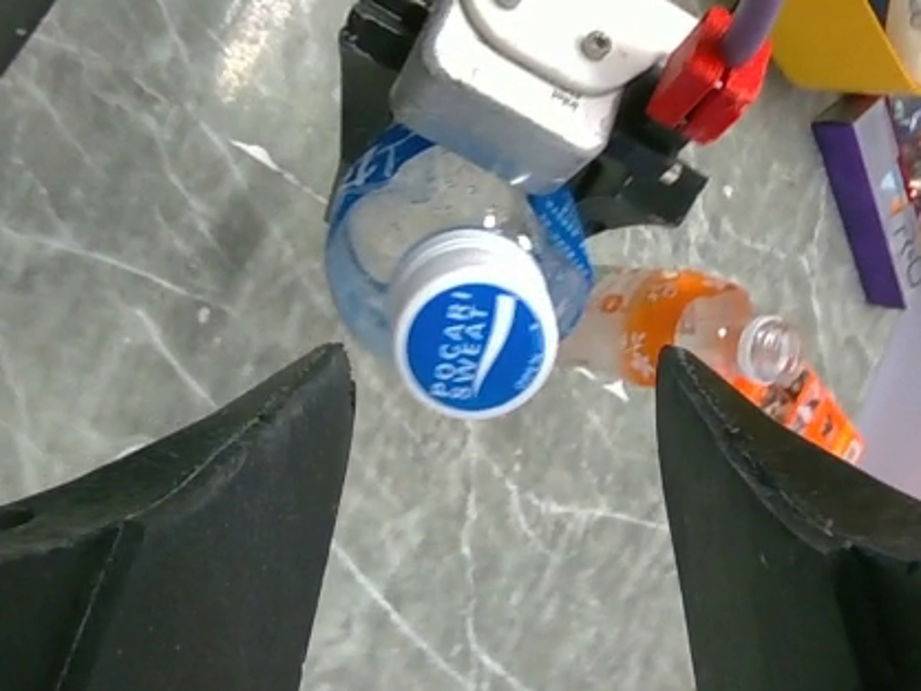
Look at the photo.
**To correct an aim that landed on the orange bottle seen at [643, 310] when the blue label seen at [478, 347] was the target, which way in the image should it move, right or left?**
left

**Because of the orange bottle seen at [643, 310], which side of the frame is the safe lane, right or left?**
left

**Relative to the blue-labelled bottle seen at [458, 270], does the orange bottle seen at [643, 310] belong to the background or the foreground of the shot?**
the background

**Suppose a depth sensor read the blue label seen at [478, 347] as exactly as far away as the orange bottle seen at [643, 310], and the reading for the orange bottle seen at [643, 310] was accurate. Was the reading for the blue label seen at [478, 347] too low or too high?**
too high

